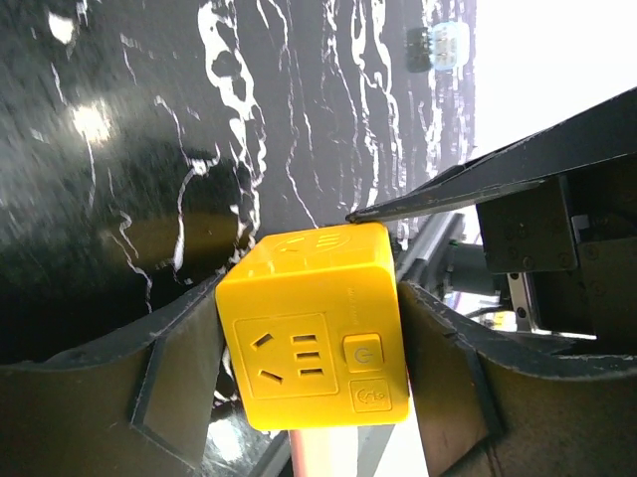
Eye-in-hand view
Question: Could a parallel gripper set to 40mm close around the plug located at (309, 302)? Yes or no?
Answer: No.

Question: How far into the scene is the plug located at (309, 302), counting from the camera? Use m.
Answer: 0.121

